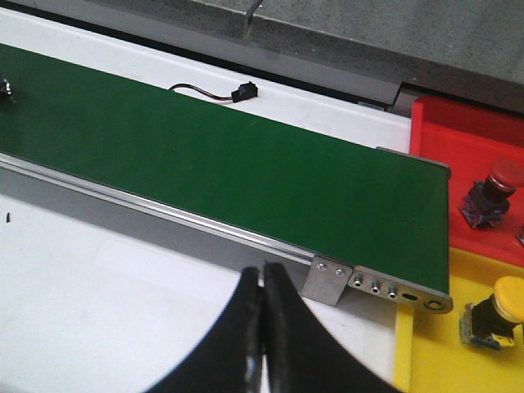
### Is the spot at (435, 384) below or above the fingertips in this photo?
below

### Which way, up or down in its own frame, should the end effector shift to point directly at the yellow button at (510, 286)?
down

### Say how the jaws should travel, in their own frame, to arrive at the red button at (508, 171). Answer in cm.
right: 24.5 centimeters, down: 5.8 centimeters, forward: 29.2 centimeters

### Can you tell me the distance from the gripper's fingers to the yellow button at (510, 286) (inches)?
11.4 inches

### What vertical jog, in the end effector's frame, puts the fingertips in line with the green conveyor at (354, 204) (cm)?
down: 7.5 centimeters

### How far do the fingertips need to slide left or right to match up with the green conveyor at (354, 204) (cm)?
right: 8.2 centimeters

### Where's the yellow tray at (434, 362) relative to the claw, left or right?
right

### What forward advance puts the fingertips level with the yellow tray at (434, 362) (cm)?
18.0 centimeters

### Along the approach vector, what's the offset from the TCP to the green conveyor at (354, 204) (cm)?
24.6 centimeters

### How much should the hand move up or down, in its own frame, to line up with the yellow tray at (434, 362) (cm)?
down: 19.5 centimeters

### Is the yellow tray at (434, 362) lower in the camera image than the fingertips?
yes

